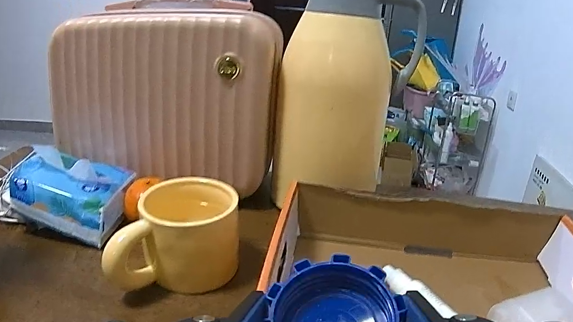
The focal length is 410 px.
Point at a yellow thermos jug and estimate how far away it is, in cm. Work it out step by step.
Position in the image: (336, 91)
Edge pixels: (281, 76), (389, 100)
Size in pixels = √((389 - 281)² + (100 - 76)²) = 111 px
Physical size ≈ 13.4 cm
Depth = focal length · physical size / size in pixels = 410 · 13.4 / 111 = 49.5 cm
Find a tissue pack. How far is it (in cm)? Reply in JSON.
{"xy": [71, 193], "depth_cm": 37.4}
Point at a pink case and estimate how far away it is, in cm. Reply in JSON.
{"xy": [167, 96], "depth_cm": 44.5}
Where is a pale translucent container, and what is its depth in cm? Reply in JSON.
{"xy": [531, 309], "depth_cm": 32.3}
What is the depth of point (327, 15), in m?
0.435
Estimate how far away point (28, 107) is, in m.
2.569
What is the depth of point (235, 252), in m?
0.388
